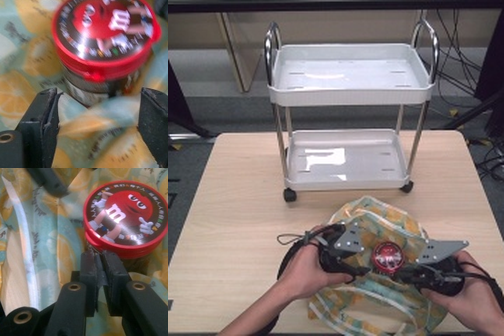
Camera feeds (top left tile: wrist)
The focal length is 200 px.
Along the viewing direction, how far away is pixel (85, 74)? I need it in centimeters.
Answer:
The camera is 12.0 centimeters from pixel (85, 74).
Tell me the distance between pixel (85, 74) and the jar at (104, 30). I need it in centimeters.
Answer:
Straight line: 2.9 centimeters.
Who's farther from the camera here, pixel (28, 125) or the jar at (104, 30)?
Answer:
The jar at (104, 30) is more distant.
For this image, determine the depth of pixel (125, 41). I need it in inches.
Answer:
Estimated at 4.5 inches.
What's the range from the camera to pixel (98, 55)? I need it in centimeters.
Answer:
Depth: 11.2 centimeters.
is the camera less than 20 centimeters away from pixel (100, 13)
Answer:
Yes
